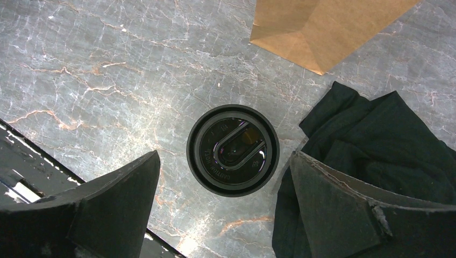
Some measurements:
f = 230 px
**how much further forward from the jaw tips to the black cloth near (372, 141)**
9.6 cm

**Quick sanity check: is the brown paper bag near (312, 31) closer than 40 cm to the end effector tips? Answer yes or no.**
yes

**How much do the fingers need to go left or right to get in line with the lid near (233, 141)?**
0.8 cm to the right

**Should the hand be moved left or right to match up with the black cloth near (372, 141)?**
right

**How much distance separates the camera from the lid near (233, 141)?**
21.2 cm

